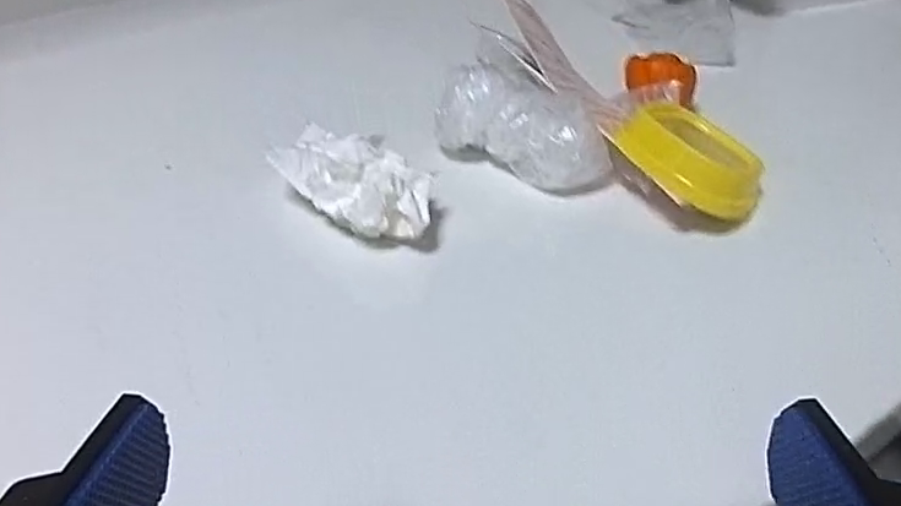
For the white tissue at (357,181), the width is 4 centimeters.
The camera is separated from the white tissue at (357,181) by 31 centimeters.
